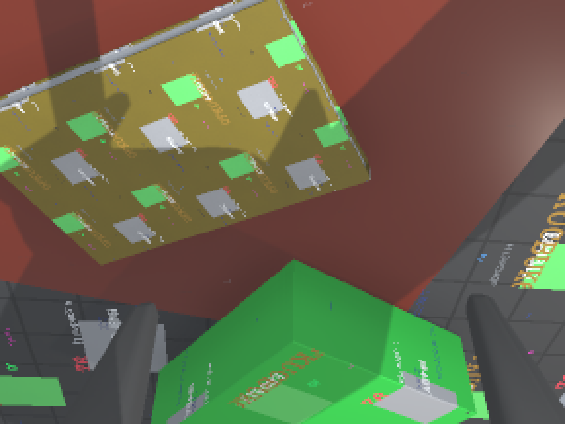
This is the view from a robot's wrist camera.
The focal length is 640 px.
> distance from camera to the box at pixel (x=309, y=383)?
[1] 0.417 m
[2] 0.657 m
1
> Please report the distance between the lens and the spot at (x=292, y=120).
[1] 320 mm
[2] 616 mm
1
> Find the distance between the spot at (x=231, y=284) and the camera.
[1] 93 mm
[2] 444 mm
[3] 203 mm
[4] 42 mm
2
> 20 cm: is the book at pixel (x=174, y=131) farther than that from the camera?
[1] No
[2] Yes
2
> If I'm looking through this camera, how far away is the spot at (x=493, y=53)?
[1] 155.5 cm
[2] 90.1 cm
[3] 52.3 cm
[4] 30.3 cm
4
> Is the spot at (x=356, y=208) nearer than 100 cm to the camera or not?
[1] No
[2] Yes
2
